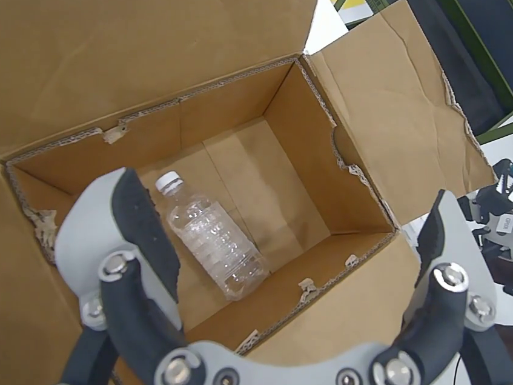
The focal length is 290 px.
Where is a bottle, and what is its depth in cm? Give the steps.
Position in the image: (225, 251)
Edge pixels: (188, 248), (228, 216)
Span in the image = sqrt((228 - 188)**2 + (248 - 216)**2) = 51 px
Actual span ~ 6.5 cm
Depth = focal length * actual span / span in the image = 290 * 6.5 / 51 = 37.0 cm
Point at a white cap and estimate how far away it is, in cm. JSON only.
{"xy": [171, 176], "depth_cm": 36.6}
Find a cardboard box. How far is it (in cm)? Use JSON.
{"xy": [154, 65], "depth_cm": 23.2}
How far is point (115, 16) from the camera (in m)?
0.18
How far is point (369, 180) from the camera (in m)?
0.34
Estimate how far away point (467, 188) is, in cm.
32.0
